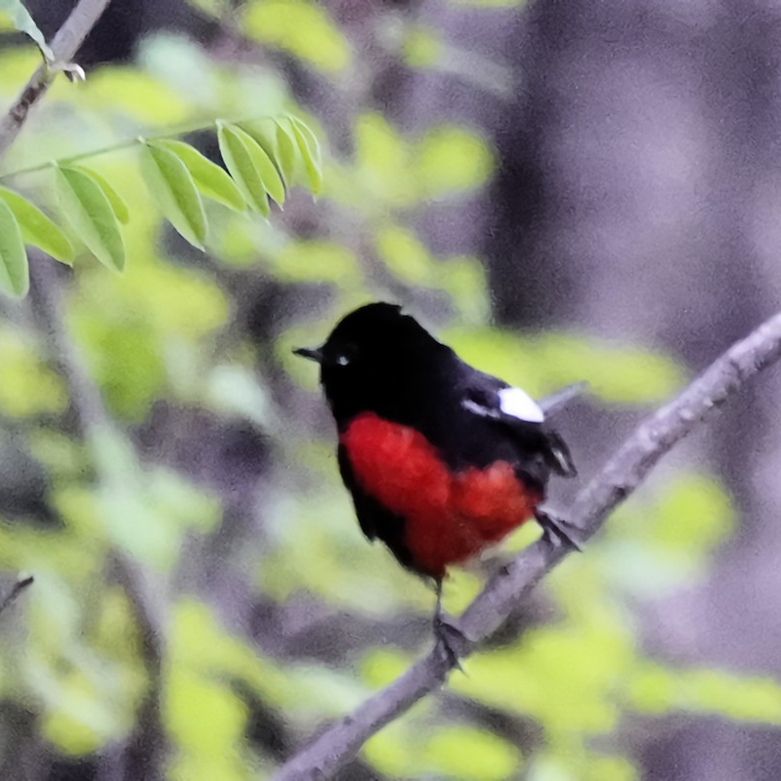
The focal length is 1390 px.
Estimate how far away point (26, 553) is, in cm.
40.7
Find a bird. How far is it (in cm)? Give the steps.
Location: (435, 446)
Edge pixels: (347, 316), (498, 541)
Apparent size = √((498 - 347)² + (541 - 316)²) = 271 px
Real size ≈ 7.1 cm
Distance from the camera = focal length × real size / apparent size = 1390 × 7.1 / 271 = 36.4 cm
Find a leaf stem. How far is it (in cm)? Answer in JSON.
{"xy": [0, 176], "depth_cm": 29.3}
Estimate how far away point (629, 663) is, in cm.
40.1
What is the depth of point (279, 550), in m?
0.41
